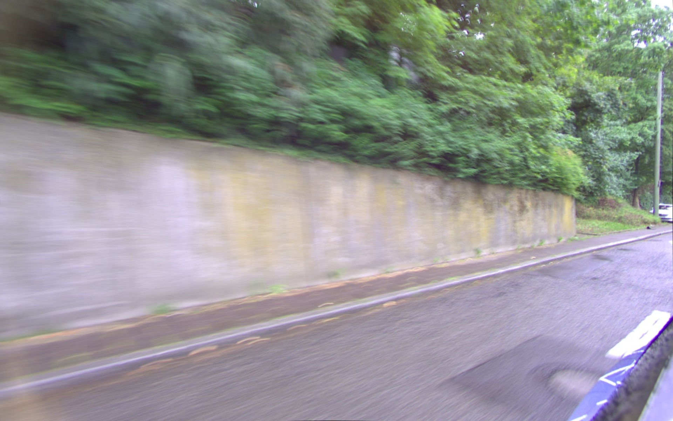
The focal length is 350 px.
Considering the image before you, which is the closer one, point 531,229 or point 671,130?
point 531,229

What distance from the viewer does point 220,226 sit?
512cm

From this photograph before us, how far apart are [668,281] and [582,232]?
34.0 feet

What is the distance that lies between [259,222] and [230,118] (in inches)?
62.7

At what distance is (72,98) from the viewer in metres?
4.06

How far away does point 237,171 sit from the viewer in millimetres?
5281

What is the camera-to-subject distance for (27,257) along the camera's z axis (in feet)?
12.4

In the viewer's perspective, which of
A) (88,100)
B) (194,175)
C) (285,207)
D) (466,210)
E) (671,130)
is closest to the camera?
(88,100)

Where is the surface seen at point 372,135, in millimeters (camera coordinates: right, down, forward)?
(771, -1300, 6667)

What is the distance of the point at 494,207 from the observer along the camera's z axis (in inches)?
395

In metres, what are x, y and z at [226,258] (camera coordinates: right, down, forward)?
(-1.55, 0.74, 5.15)

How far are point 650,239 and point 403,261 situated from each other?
46.4ft

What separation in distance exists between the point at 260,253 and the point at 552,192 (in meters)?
11.6

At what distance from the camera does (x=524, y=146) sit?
10.0 metres

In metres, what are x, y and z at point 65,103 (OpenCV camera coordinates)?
(-3.09, -1.15, 4.02)

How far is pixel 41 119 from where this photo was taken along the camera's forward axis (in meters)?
3.80

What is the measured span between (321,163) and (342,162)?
0.50 m

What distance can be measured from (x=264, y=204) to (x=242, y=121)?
1.29 m

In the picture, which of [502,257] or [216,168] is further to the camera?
[502,257]

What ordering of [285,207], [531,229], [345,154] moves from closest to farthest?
[285,207] < [345,154] < [531,229]

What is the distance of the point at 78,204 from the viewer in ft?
13.4

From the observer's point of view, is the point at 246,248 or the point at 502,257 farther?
the point at 502,257

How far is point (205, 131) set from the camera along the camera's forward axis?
16.4 feet
